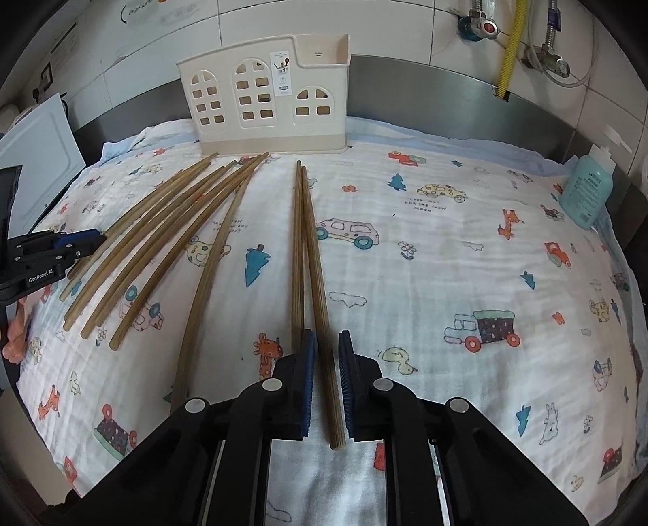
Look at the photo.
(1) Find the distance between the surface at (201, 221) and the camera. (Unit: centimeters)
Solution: Looks like 18.5 centimeters.
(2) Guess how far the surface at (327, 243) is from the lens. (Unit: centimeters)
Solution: I'd estimate 17.3 centimeters.
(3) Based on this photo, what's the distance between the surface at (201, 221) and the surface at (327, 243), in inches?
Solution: Straight line: 4.2 inches.
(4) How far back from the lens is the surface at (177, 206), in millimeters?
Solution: Roughly 211 millimeters from the viewpoint.
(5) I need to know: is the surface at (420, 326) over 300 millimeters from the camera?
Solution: no
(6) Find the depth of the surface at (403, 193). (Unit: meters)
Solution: The surface at (403, 193) sits about 0.209 meters away.
